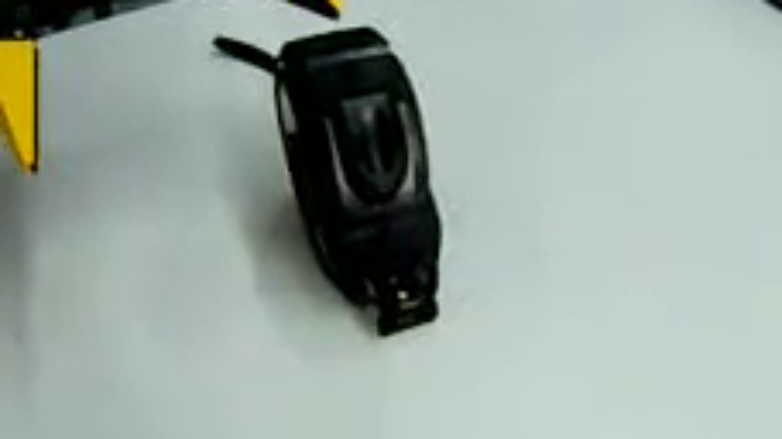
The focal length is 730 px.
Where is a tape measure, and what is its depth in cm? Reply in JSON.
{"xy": [354, 159], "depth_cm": 24.6}
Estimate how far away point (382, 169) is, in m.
0.25
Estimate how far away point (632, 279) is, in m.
0.28
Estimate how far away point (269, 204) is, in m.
0.32
